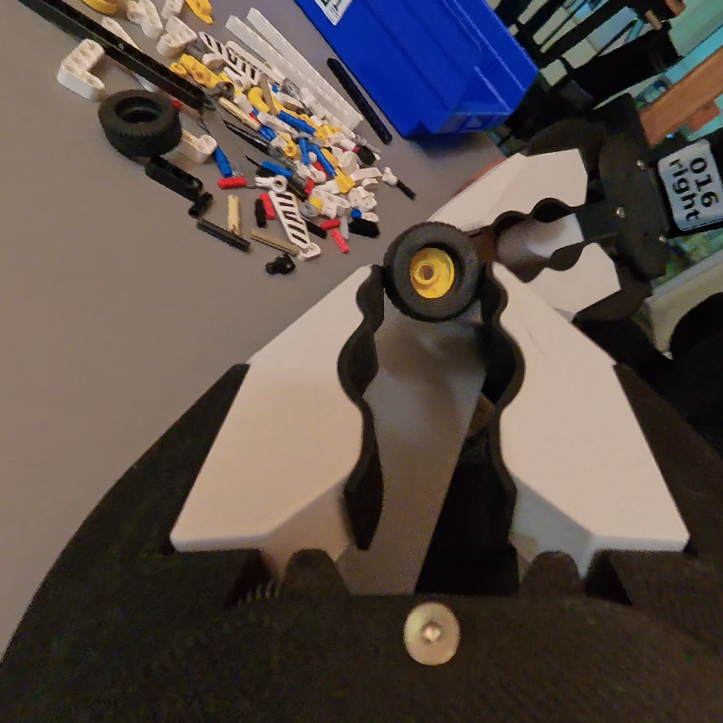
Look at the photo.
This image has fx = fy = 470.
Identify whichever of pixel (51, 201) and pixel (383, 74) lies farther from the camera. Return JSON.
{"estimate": "pixel (383, 74)"}
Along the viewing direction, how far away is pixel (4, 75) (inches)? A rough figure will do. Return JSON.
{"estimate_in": 8}
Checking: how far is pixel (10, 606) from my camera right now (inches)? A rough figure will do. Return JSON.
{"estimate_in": 5}
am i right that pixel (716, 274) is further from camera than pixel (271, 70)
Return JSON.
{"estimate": true}
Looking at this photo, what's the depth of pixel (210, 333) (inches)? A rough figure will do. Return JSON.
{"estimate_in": 8}
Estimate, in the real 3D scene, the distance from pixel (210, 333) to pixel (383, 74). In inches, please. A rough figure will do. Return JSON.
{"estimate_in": 12}
